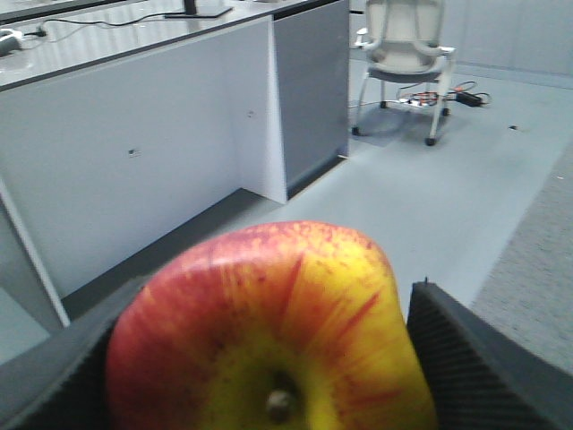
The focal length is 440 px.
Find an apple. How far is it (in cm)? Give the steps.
Position in the image: (271, 327)
Opposite edges: (115, 325), (405, 325)
Size in pixels = 405 − 115 = 290 px
Real size ≈ 5.9 cm
Depth = focal length × real size ÷ size in pixels = 440 × 5.9 ÷ 290 = 9.0 cm
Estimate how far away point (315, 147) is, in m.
2.360
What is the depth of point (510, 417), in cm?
6.7
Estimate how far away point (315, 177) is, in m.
2.467
